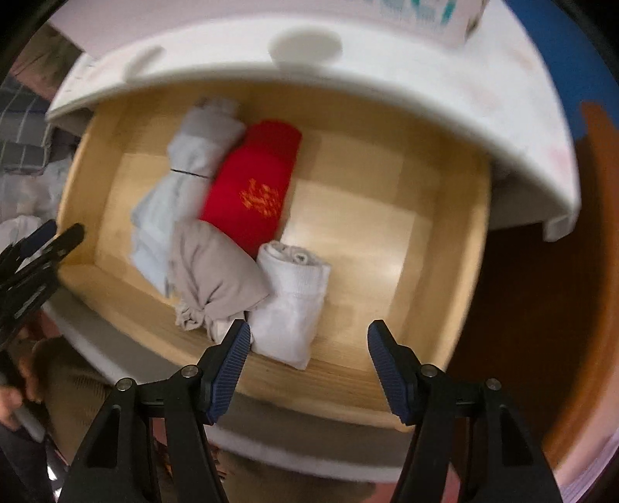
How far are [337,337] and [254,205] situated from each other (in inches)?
6.06

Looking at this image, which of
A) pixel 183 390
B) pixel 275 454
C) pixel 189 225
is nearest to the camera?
pixel 183 390

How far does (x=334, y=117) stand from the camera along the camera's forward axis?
225 mm

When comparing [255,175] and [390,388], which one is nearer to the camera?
[390,388]

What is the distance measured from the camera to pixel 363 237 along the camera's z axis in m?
0.228

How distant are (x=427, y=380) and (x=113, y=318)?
27.5cm

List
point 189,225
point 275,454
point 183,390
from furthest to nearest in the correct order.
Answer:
point 189,225 > point 275,454 > point 183,390

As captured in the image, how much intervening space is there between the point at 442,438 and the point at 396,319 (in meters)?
0.198

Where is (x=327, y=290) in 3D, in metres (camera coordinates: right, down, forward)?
(0.018, 0.033, 0.232)

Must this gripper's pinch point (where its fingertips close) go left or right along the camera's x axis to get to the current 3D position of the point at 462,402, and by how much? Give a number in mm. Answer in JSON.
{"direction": "right", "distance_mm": 50}

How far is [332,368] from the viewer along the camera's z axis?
8.85 inches

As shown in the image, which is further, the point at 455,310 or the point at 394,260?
the point at 394,260

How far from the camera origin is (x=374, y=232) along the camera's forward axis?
0.227 metres

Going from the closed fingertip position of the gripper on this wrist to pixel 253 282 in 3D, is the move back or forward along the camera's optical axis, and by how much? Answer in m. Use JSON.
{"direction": "forward", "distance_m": 0.040}

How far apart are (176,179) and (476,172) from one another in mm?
255

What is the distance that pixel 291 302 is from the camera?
0.171 metres

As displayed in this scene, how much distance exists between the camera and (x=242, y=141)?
0.214m

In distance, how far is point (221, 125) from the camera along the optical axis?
0.622ft

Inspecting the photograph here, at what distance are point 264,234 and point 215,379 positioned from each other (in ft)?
0.516

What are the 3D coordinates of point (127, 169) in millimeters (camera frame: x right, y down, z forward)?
(-261, -126, 248)

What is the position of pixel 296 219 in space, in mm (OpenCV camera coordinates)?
(-12, -38, 233)

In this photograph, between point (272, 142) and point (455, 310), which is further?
point (272, 142)

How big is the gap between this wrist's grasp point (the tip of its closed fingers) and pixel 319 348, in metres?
0.122

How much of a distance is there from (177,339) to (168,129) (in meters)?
0.262

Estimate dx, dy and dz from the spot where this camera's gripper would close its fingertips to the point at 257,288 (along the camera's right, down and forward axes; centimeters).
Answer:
(-3.9, -1.4, 4.0)

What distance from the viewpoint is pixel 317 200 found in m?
0.231

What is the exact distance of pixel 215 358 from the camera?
7.8 centimetres
